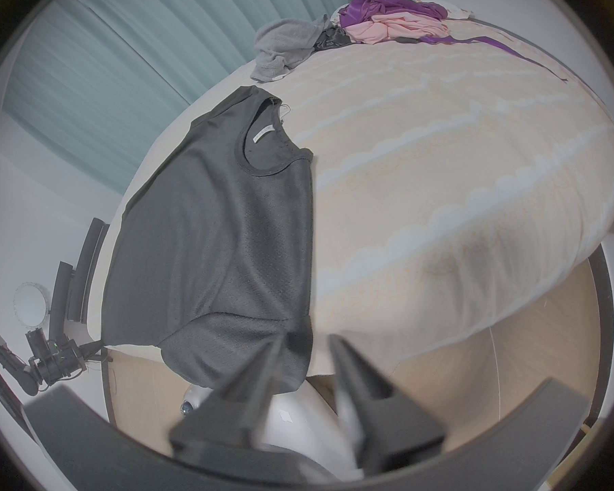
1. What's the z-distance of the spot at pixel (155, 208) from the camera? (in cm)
Around 33.6 cm.
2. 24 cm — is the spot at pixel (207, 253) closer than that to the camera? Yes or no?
yes
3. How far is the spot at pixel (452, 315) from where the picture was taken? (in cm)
The spot at pixel (452, 315) sits about 7.8 cm away.
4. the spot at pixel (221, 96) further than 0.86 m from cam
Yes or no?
no
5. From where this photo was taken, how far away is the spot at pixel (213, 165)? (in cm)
The depth is 21.8 cm.
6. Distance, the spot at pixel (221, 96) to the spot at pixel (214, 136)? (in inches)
Close to 15.0 in.
